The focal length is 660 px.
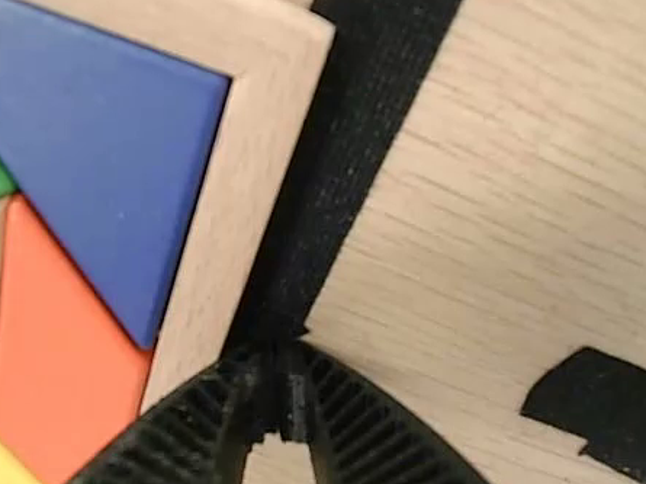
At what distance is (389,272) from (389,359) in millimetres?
18

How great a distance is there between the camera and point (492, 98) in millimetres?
95

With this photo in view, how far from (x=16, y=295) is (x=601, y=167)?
0.092 m

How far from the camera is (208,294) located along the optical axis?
105 mm

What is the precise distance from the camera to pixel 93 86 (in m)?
0.090

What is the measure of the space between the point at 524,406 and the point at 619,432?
0.019 meters

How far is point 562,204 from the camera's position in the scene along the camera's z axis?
0.337ft

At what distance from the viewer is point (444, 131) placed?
9.8 cm

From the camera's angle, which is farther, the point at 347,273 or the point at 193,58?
the point at 347,273

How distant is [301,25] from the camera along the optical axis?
0.086 metres

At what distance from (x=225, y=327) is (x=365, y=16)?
53mm

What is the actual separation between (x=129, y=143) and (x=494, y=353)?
71 mm

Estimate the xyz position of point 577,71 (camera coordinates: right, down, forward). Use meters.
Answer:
(0.035, -0.023, 0.093)

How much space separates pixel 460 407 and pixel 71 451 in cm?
7.4

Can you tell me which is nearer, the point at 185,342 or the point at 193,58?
the point at 193,58

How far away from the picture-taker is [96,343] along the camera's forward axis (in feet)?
0.359

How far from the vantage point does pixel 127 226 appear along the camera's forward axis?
98 millimetres

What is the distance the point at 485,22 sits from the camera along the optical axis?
9.1cm

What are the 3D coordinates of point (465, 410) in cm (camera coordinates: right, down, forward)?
(2.7, 3.2, 12.3)

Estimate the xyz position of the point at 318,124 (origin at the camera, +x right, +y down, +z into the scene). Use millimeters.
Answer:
(-1, -17, 98)
